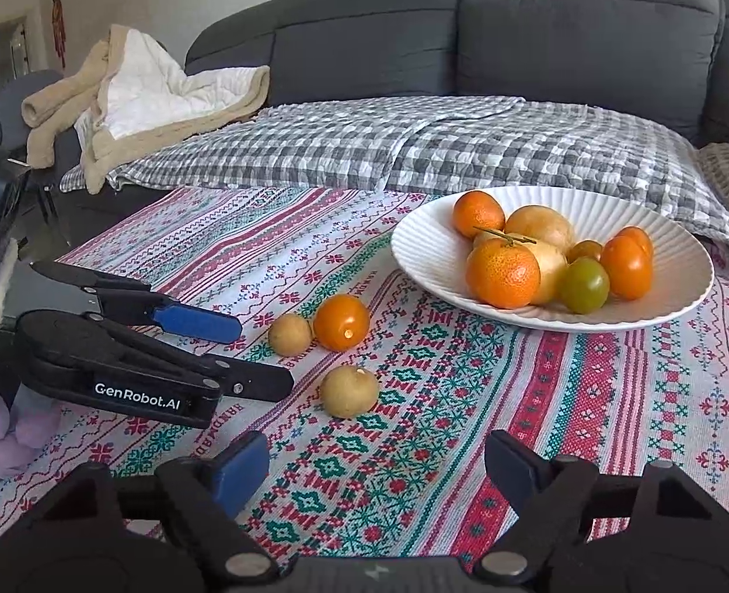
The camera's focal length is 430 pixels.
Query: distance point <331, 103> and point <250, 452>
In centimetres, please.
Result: 104.7
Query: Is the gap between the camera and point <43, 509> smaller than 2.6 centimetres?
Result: no
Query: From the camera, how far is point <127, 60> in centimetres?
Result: 125.6
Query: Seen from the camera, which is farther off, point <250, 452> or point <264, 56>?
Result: point <264, 56>
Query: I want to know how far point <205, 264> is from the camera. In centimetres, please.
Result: 37.2
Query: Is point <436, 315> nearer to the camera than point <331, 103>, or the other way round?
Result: point <436, 315>
